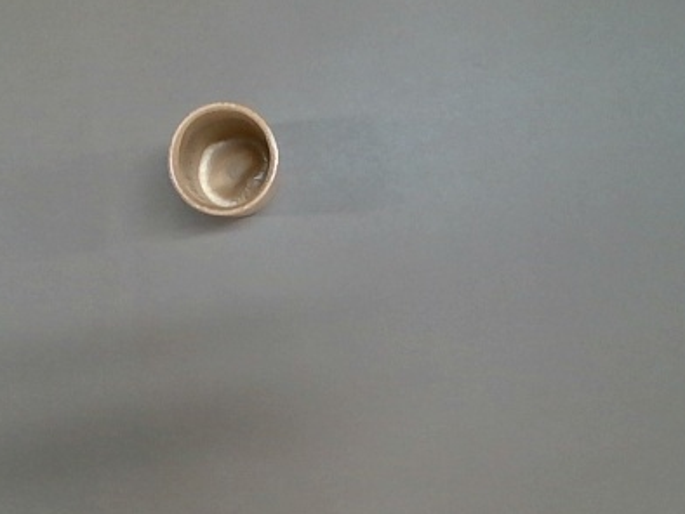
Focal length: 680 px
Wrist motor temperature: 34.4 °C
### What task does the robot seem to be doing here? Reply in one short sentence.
The robot seems to be approaching a small cup from above, perhaps to pick it up.

### camera to the point at (317, 422) distance pls
I need it in metres.
In this image, the depth of the point at (317, 422) is roughly 0.633 m.

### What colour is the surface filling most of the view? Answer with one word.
Grey

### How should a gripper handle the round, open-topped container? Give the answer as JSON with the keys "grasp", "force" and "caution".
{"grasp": "close the fingers around the outer sides or pinch the rim", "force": "gentle", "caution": "keep it upright and avoid knocking it over"}

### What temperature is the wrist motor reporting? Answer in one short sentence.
The wrist motor is reporting 34.4 °C.

### Find the depth of the orange-brown cup at (226, 162). I need it in metres.
Seen from the camera, the orange-brown cup at (226, 162) lies at a depth of 0.600 m.

